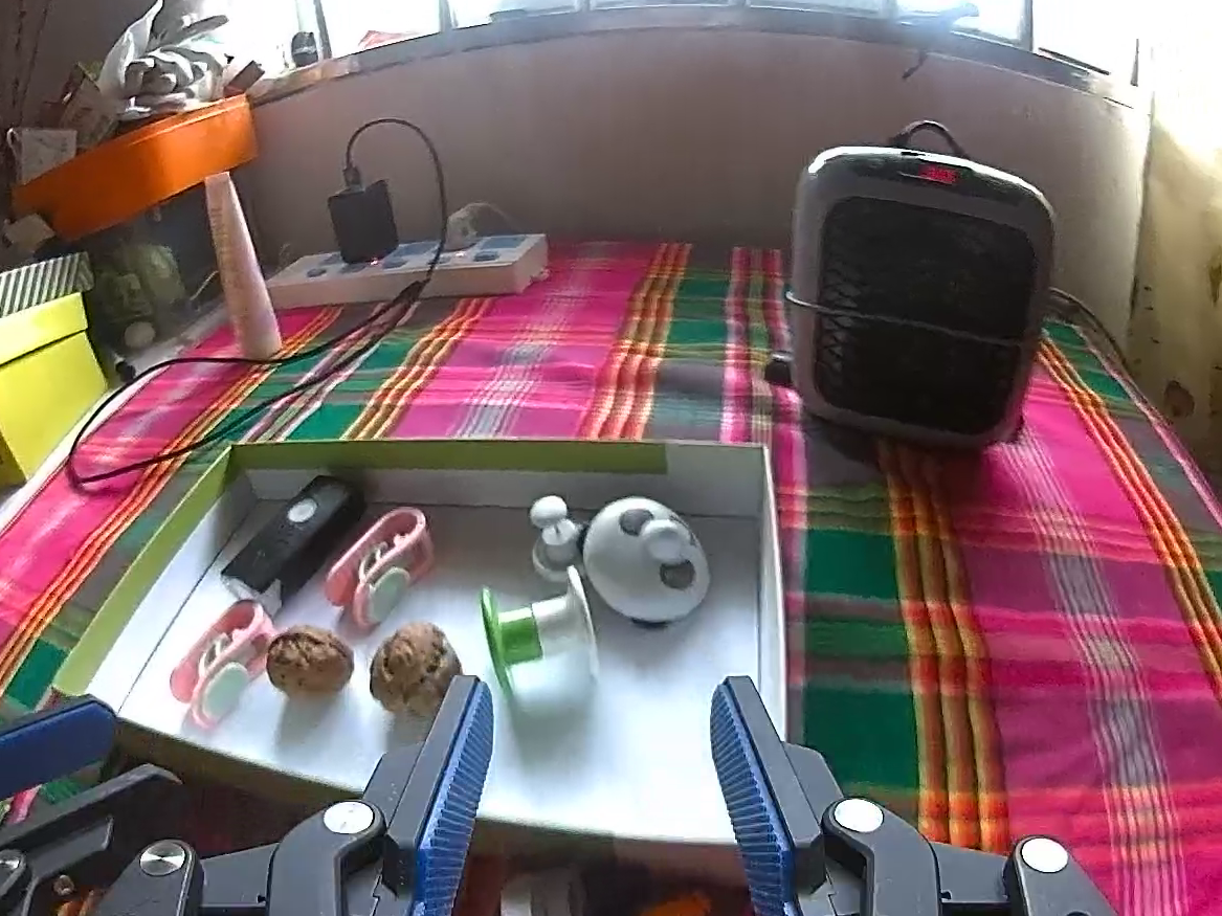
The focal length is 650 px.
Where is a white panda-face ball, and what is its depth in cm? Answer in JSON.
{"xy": [643, 559], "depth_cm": 21.1}
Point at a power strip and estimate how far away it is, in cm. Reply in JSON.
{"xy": [497, 266], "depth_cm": 43.7}
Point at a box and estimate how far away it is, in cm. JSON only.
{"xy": [614, 772], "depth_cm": 17.6}
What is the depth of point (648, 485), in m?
0.244
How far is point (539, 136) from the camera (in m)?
0.513
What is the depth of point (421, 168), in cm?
54.6
